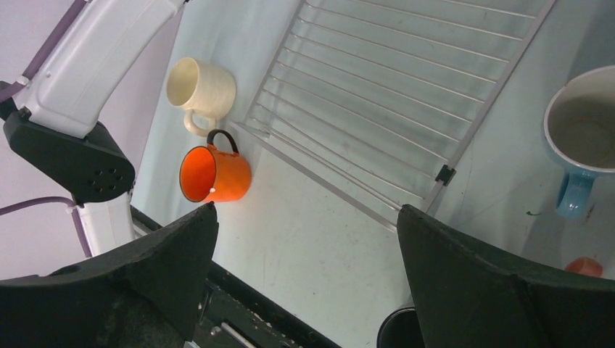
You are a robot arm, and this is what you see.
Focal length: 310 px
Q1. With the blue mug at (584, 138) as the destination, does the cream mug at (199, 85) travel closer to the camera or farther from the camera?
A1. Closer.

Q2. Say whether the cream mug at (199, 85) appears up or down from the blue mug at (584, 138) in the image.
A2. Up.

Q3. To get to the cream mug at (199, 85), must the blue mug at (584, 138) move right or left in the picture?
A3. Left.

